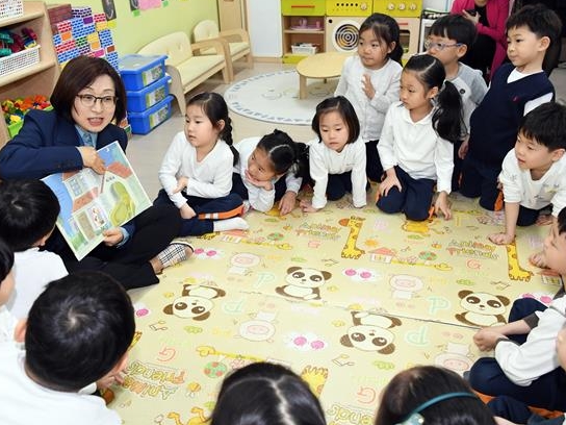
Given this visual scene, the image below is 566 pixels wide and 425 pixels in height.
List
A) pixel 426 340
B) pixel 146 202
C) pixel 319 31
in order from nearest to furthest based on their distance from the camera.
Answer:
pixel 426 340
pixel 146 202
pixel 319 31

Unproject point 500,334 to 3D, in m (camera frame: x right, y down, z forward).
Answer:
(0.66, 0.37, 1.58)

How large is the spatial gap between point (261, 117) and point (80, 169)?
2.11 m

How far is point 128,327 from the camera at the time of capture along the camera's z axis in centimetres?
103

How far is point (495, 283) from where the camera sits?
6.43 feet

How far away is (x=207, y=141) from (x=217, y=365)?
1.02 meters

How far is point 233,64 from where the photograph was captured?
5.32 meters

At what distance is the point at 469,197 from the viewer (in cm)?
261

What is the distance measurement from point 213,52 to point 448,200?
9.99 feet

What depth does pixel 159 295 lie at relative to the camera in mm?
1953

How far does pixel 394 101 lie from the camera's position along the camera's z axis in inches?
106

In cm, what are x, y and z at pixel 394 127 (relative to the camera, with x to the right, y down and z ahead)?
(53, -41, 247)

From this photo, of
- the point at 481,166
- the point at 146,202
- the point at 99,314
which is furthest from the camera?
the point at 481,166

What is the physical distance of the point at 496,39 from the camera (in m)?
3.38

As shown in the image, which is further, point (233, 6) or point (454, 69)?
point (233, 6)

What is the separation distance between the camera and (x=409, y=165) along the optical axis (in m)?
2.51

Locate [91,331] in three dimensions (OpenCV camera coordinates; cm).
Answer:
(-36, 22, 96)

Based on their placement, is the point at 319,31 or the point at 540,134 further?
the point at 319,31

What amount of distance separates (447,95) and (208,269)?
1.32 meters

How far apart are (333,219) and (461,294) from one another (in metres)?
0.73

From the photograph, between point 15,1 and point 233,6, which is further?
point 233,6

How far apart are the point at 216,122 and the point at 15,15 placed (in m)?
1.13

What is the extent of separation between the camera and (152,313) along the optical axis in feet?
6.10
